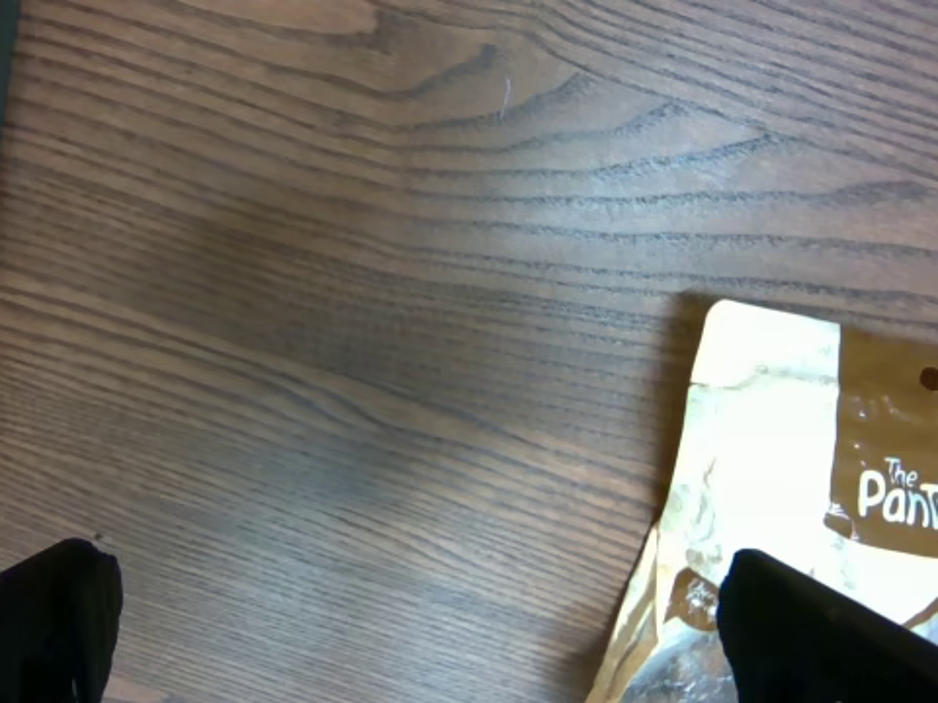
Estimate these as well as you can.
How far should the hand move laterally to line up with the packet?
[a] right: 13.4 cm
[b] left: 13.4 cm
a
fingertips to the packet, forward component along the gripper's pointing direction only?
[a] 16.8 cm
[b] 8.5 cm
b
